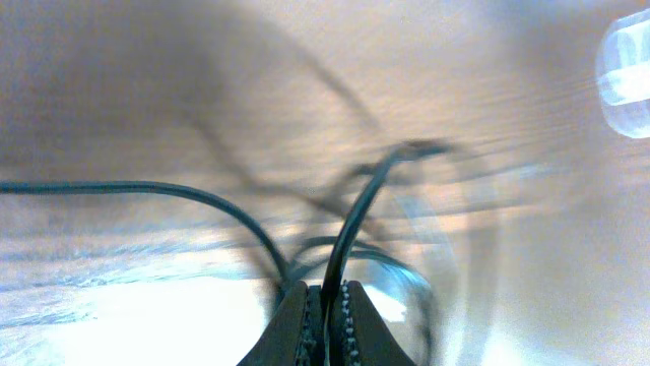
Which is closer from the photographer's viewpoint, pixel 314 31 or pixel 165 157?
pixel 165 157

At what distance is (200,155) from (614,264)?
0.52m

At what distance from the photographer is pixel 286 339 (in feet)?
0.21

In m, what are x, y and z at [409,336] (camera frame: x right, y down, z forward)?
(0.061, 0.112, 0.241)

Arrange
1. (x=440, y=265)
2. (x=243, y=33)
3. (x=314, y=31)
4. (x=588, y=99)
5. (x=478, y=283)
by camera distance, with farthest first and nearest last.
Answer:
1. (x=588, y=99)
2. (x=478, y=283)
3. (x=440, y=265)
4. (x=314, y=31)
5. (x=243, y=33)

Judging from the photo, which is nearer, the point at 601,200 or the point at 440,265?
the point at 440,265

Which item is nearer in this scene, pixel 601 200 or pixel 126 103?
pixel 126 103

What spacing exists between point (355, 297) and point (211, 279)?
11.6 cm

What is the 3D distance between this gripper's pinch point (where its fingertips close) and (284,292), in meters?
0.11

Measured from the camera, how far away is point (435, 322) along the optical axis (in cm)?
25.6

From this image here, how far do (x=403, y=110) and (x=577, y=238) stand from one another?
290 millimetres

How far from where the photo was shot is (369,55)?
231 mm

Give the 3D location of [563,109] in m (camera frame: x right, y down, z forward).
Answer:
(0.266, -0.084, 0.369)

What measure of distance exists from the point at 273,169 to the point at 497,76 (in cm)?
24.0

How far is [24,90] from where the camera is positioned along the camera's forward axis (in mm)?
138

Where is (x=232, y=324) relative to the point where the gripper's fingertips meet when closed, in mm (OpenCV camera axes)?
(-51, 43, 83)

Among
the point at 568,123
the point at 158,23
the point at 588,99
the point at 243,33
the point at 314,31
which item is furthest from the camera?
the point at 588,99

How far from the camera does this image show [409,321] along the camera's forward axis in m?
0.24

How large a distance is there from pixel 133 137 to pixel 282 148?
77 millimetres

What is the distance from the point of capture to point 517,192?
318mm

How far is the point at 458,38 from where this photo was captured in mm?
281

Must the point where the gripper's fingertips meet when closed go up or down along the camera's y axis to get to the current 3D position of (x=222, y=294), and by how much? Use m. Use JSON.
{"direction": "down", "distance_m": 0.026}

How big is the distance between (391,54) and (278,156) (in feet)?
0.39

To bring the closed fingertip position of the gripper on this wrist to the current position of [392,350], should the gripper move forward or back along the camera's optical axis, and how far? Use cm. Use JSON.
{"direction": "back", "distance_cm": 3.5}

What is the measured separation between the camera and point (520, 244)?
1.044 ft

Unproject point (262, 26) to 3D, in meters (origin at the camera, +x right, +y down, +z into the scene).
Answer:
(-0.038, -0.091, 0.192)

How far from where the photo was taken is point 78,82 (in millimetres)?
147
